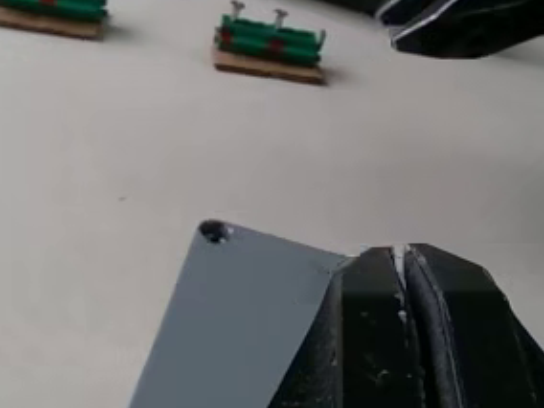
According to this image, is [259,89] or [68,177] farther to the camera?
[259,89]

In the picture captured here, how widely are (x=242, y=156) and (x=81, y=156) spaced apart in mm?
60

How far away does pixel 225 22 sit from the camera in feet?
1.105

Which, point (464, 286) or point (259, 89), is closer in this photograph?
point (464, 286)

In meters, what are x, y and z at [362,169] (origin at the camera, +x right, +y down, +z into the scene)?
(0.037, -0.014, 0.306)

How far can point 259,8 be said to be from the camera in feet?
1.272

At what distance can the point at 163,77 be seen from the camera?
1.070 ft

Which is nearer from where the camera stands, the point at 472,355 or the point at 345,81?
the point at 472,355

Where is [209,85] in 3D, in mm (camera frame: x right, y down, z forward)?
(-26, -51, 330)

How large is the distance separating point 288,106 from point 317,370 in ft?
0.870

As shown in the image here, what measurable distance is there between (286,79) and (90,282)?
0.484ft

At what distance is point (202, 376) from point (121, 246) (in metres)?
0.100

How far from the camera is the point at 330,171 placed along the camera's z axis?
0.301 meters

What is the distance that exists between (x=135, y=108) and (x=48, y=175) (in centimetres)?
5.3

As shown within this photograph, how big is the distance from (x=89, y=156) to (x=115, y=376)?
95mm

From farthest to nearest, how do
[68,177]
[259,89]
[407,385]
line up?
1. [259,89]
2. [68,177]
3. [407,385]

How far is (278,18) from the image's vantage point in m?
0.341

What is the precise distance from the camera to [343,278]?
0.082m

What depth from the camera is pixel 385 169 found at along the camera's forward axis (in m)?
0.309

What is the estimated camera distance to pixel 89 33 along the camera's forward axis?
0.333m

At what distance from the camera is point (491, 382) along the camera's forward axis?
0.065 m

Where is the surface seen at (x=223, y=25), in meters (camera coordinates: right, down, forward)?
(-0.021, -0.079, 0.338)

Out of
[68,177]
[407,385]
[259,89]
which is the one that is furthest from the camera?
[259,89]
